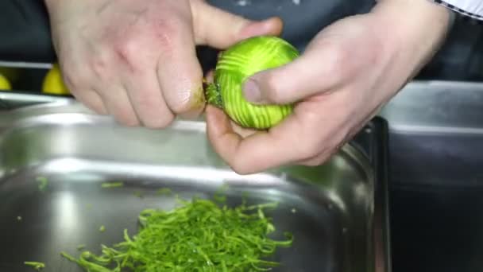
width of the scored lime skin in scene (millimetres)	50
